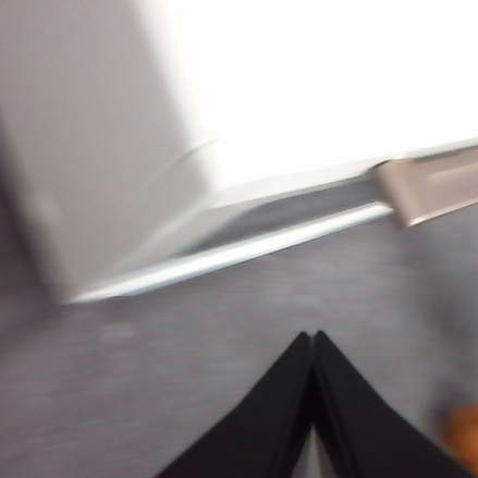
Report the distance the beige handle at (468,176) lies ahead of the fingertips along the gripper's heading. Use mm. 107 millimeters
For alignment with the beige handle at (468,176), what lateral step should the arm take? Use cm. Right by 6.8 centimeters
